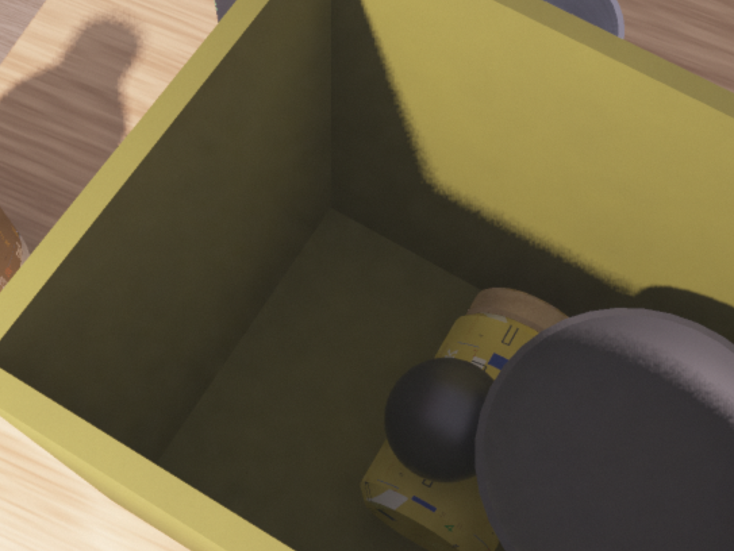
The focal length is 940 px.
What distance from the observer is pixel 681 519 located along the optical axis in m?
0.36

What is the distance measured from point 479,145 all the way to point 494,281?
0.12 metres

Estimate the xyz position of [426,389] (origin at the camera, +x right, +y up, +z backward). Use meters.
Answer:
(0.023, -0.045, -0.366)

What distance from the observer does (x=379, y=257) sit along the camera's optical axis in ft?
1.68

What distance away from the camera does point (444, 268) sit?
507 mm

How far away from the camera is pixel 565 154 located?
14.20 inches

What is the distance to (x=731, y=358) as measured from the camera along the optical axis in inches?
14.23

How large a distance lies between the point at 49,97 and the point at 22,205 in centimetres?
7.0

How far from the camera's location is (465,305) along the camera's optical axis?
50.1 centimetres

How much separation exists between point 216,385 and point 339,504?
0.09 meters

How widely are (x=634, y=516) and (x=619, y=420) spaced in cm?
3.8

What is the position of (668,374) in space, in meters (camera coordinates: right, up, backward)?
(0.121, -0.040, -0.377)

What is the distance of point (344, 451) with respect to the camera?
46.9 centimetres

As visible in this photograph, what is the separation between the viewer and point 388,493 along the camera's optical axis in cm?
40.3
